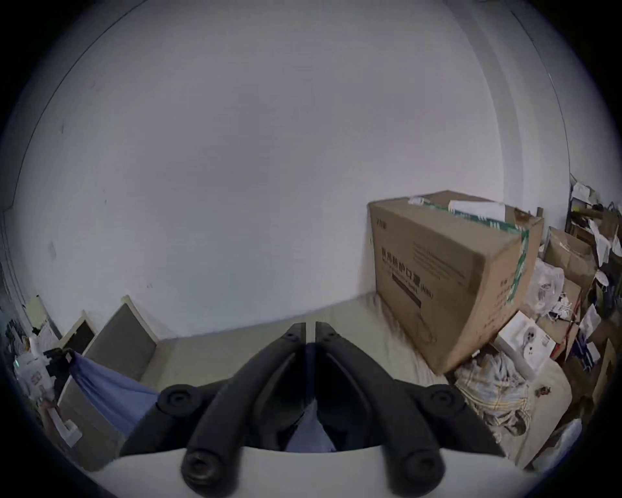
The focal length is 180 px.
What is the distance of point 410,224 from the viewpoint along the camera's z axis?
543 mm

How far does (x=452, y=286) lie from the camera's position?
389mm

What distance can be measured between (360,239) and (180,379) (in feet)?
3.839

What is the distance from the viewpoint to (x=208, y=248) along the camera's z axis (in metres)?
0.769

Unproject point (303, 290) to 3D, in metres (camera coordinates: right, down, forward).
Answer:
(-0.038, 0.209, 0.926)

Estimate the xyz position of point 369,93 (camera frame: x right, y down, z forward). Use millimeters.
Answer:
(262, -694, 602)

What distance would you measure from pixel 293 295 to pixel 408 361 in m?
0.622

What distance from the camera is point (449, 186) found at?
0.813 metres

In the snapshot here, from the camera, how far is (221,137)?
0.605 m

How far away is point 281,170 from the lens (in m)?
0.705

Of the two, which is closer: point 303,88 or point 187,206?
point 303,88

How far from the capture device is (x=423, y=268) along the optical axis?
51.9 centimetres

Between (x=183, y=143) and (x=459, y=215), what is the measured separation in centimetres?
111.6

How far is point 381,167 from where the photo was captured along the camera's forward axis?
74.8 cm

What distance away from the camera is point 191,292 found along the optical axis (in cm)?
82.9

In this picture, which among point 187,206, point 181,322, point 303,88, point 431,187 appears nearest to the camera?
point 303,88

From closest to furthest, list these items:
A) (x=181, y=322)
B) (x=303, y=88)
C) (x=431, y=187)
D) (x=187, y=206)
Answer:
1. (x=303, y=88)
2. (x=187, y=206)
3. (x=431, y=187)
4. (x=181, y=322)

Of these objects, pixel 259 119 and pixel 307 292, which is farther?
pixel 307 292

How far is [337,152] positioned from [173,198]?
0.750m

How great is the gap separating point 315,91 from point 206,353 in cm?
135.3

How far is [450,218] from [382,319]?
54.7 centimetres

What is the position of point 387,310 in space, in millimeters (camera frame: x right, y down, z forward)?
(383, 306, 840)
